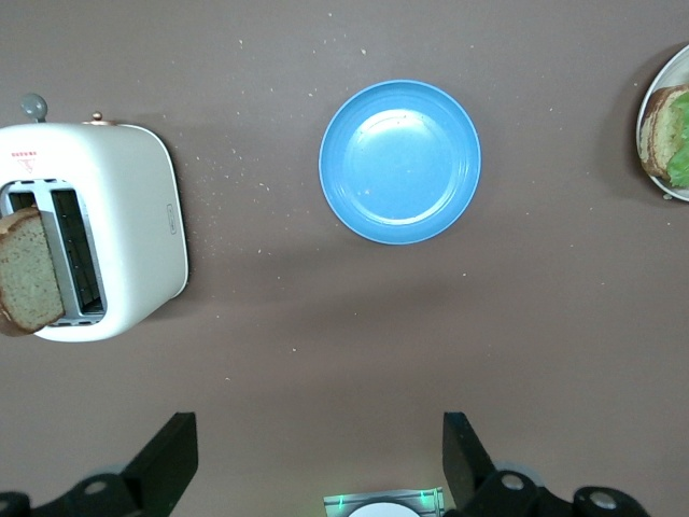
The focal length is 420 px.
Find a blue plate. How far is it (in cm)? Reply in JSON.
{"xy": [401, 148], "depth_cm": 52.4}
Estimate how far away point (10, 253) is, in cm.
36.4
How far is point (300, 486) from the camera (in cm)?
68.0
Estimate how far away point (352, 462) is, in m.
0.665
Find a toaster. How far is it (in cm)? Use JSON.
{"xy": [97, 177], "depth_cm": 39.5}
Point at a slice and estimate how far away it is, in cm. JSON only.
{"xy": [29, 291], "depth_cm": 38.5}
